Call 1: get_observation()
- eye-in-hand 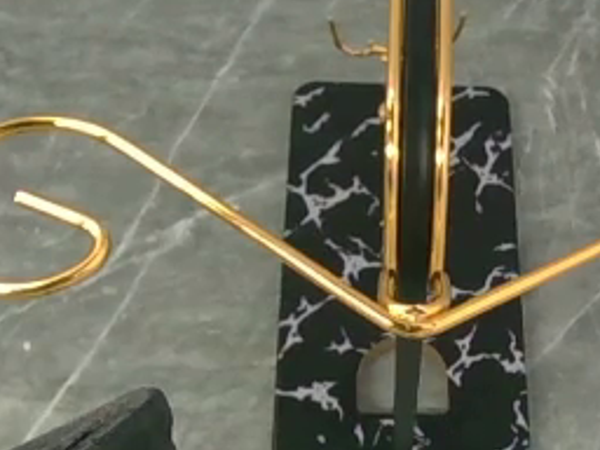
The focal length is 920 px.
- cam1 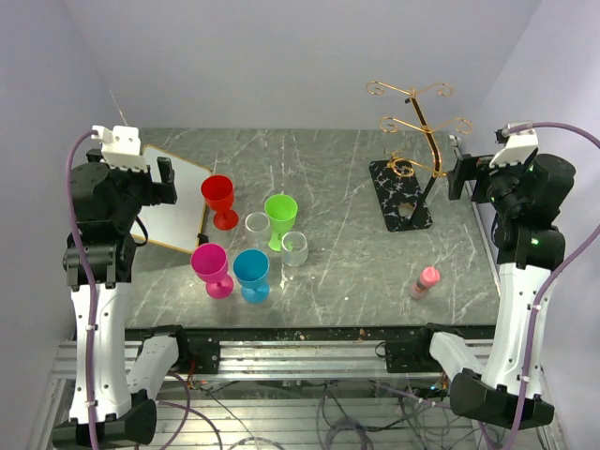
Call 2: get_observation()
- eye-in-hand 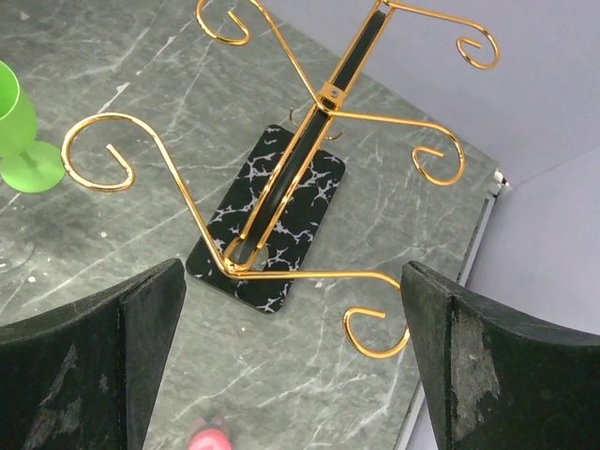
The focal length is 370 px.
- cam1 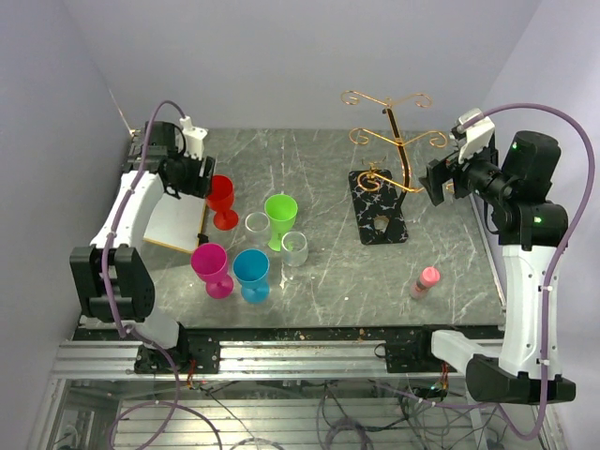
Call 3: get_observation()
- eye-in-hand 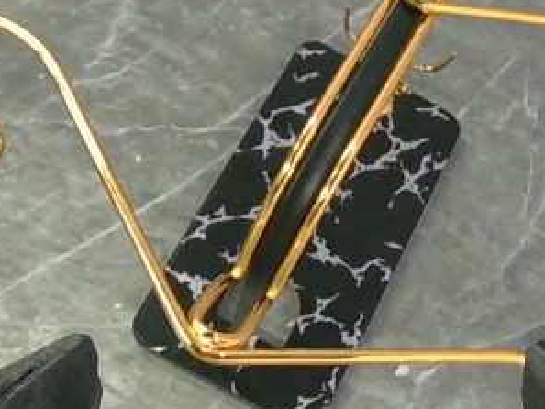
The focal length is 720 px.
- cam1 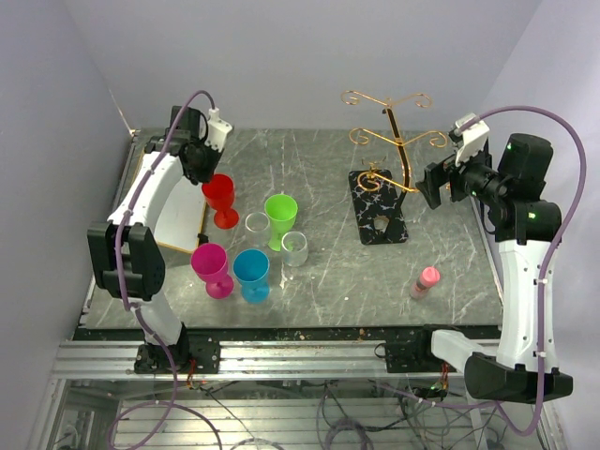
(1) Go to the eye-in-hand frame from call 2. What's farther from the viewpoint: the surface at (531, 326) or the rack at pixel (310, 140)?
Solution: The rack at pixel (310, 140).
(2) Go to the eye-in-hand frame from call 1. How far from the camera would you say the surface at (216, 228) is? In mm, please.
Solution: 587mm.
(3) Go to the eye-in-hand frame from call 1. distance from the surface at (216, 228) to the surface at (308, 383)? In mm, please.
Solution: 125mm.
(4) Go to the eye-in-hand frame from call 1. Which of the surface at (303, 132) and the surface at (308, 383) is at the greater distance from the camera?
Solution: The surface at (303, 132).
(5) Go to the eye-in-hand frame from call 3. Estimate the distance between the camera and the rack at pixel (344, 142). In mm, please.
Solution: 243mm.
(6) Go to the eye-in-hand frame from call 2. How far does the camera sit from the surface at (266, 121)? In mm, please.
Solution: 595mm.
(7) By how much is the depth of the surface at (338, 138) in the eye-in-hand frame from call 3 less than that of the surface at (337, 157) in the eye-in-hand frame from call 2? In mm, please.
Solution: 343mm.
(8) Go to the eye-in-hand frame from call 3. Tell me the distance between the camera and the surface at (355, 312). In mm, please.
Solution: 490mm.
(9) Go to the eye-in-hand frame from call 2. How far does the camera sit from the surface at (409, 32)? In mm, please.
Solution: 573mm.
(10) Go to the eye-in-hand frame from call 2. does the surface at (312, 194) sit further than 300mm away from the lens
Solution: Yes.
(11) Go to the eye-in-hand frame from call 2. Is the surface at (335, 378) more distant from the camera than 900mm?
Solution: No.
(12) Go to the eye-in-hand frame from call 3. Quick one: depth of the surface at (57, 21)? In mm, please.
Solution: 563mm.
